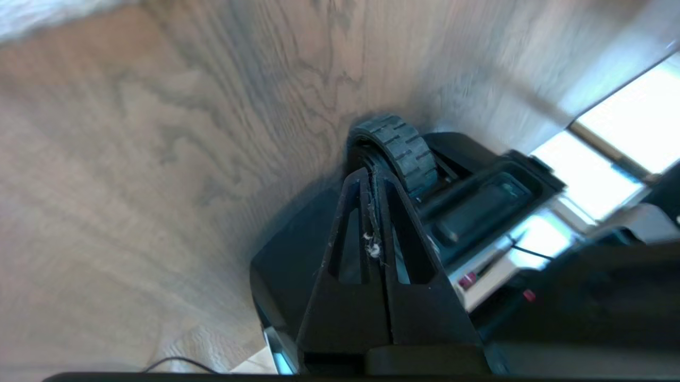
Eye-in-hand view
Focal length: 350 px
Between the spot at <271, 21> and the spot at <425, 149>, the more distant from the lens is the spot at <425, 149>.
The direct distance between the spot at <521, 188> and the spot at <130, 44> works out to 40.5 centimeters.
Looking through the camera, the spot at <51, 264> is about 35.0 centimeters away.
